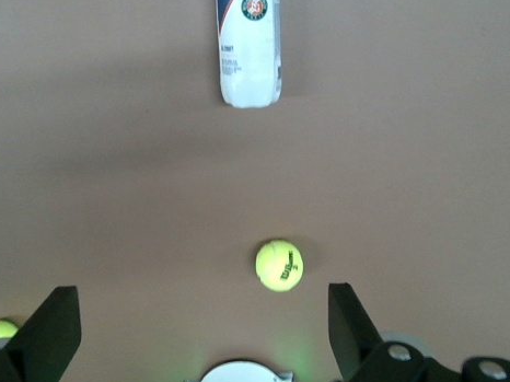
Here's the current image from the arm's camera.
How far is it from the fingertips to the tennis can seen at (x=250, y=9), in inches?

14.3 inches

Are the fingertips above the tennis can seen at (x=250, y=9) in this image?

no

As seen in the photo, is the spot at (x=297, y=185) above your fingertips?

yes

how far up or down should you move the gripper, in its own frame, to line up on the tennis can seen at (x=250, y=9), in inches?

up: 6.4 inches

